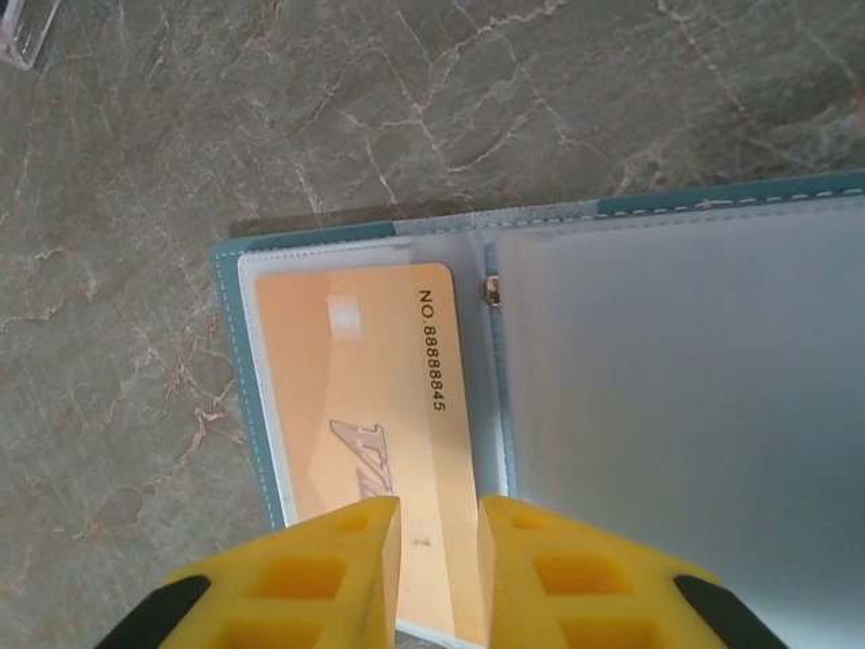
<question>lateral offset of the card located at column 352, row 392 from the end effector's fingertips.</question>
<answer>left: 0.8 inches</answer>
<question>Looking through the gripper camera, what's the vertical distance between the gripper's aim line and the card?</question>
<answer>up: 0.2 inches</answer>
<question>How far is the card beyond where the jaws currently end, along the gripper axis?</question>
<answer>1.2 inches</answer>
